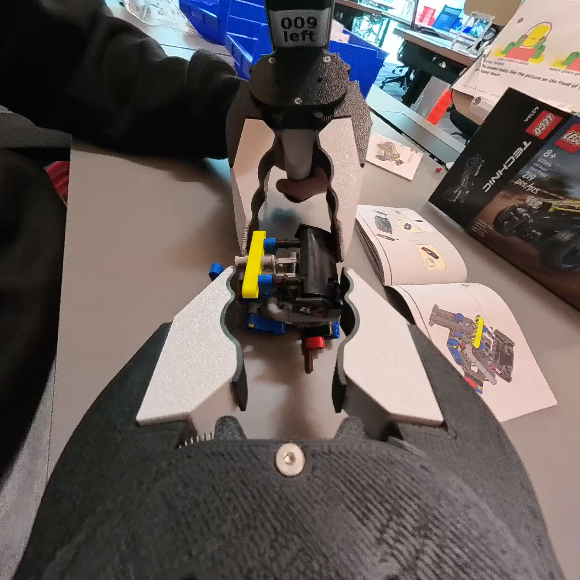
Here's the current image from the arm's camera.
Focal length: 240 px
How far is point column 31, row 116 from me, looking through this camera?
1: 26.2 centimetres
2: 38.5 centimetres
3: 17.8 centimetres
1
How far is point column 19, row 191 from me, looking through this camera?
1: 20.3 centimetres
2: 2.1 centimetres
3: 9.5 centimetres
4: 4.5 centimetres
1
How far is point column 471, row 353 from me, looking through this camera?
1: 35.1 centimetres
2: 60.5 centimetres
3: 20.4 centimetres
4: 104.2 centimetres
3
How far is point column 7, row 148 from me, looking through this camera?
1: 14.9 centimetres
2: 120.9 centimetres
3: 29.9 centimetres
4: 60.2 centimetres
3
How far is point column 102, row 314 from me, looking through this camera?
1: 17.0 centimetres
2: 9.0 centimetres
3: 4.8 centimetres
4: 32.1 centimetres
1
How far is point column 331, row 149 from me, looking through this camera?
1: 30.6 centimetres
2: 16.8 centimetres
2
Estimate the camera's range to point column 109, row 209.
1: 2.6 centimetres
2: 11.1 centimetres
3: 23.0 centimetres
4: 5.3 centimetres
3
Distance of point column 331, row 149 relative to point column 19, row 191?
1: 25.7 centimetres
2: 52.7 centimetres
1
